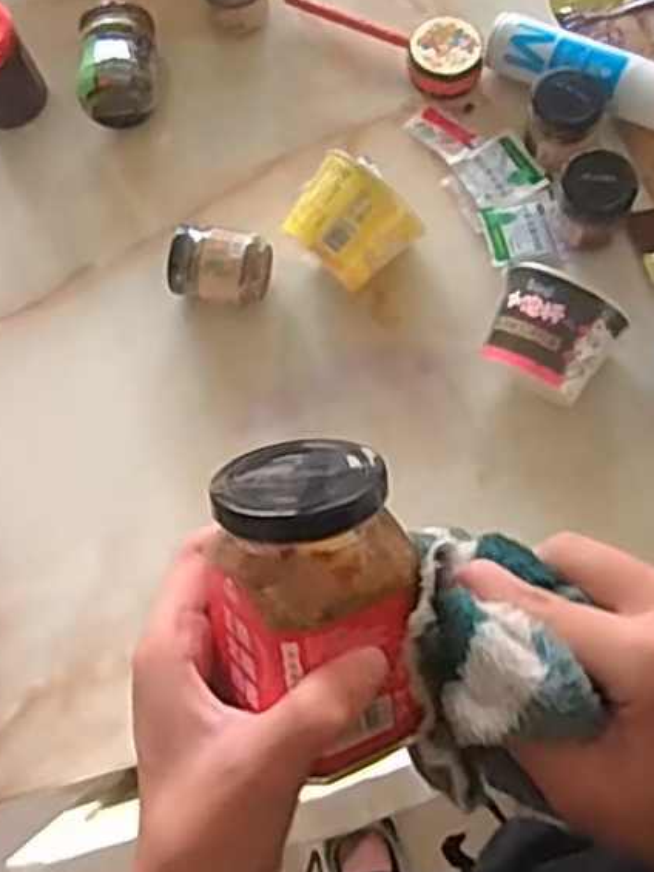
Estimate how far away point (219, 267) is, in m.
0.746
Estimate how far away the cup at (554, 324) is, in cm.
72.1
